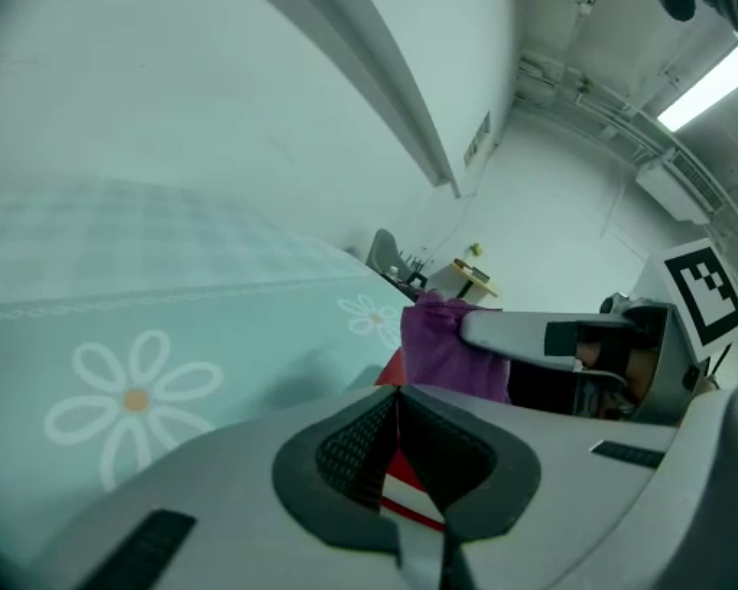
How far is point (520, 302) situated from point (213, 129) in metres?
2.903

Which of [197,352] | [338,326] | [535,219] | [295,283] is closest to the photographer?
[197,352]

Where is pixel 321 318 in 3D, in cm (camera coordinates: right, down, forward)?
(-7.5, 3.7, 34.4)

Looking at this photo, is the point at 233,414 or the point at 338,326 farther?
the point at 338,326

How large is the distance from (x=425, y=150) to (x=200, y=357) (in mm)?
1686

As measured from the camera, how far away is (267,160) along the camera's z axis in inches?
24.81

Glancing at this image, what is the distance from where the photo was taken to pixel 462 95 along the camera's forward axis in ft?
3.079

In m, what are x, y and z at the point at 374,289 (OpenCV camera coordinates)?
(0.014, -0.014, 0.533)

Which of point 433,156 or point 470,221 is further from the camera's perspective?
point 470,221

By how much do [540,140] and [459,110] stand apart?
1757 millimetres

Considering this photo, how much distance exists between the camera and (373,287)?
1.764 feet

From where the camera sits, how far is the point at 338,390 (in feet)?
0.805

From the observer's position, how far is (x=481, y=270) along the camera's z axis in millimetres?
2377

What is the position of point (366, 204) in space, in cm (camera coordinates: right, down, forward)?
(-2.4, -54.2, 123.7)

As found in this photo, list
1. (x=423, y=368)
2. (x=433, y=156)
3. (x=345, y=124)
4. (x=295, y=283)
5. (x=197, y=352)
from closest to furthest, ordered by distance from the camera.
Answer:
(x=423, y=368), (x=197, y=352), (x=295, y=283), (x=345, y=124), (x=433, y=156)

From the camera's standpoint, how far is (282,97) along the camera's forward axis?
19.86 inches

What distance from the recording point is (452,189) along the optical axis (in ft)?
6.836

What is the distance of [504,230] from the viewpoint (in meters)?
2.175

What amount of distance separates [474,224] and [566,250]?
1152 mm

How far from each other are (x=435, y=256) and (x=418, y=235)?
0.462 meters

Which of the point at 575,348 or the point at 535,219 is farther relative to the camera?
the point at 535,219

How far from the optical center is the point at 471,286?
8.039 feet

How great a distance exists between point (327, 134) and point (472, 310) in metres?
0.894
